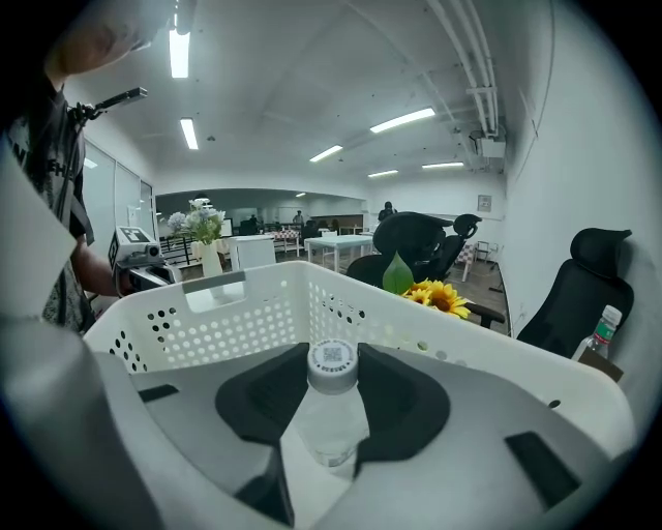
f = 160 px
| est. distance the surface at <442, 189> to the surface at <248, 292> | 21.0 feet. |
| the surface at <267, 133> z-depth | 11.1 feet. |
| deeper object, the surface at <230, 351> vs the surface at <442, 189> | The surface at <442, 189>. |
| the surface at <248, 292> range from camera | 0.6 feet. |
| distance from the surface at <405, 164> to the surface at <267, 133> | 15.6 feet. |
